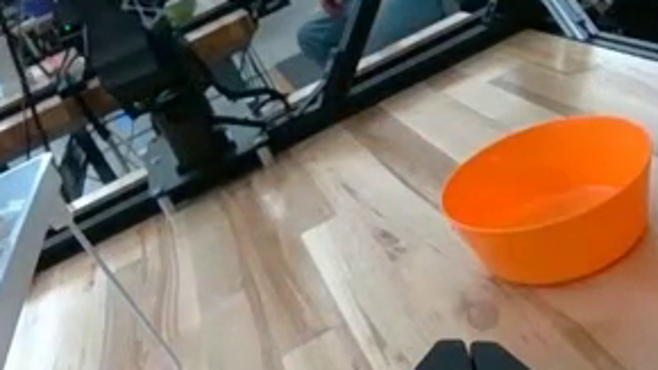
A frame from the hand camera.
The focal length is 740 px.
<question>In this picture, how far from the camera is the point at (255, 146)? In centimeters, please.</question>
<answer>75.3 cm</answer>
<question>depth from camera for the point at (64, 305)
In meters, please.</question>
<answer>0.650 m</answer>
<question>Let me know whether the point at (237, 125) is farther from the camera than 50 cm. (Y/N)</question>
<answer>Y</answer>
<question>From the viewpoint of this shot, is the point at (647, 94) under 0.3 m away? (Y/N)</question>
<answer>N</answer>
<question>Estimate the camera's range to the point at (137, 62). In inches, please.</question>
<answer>27.0 in</answer>
